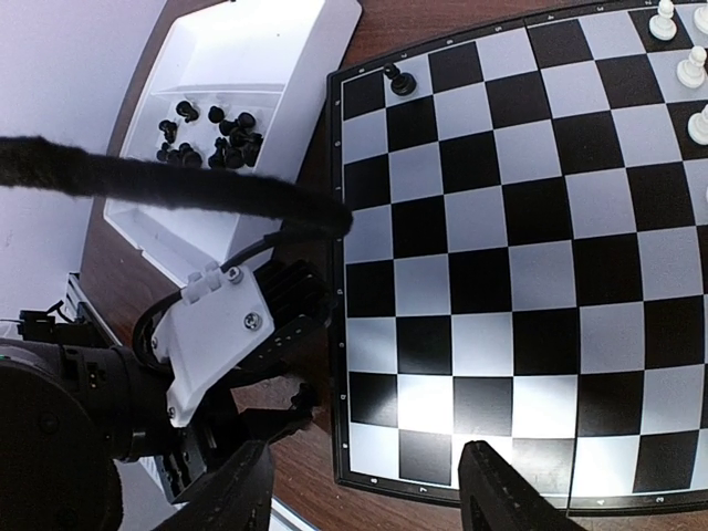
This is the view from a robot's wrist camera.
Prompt: L/R offset to the black pawn at pixel x=404, y=83 from the tips?
Response: 2.4cm to the right

Prompt: Estimate the straight-line distance from the gripper tips to the board at pixel x=520, y=268.
Response: 11.9cm

Prompt: How much should the hand move in the plane at right angles to the fingers to point right at the white tray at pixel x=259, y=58?
Response: 9.9cm to the left / 14.0cm up

Prompt: vertical distance from gripper axis to the black pawn at pixel x=404, y=83 (end-effector frame)?
Response: 10.2cm up

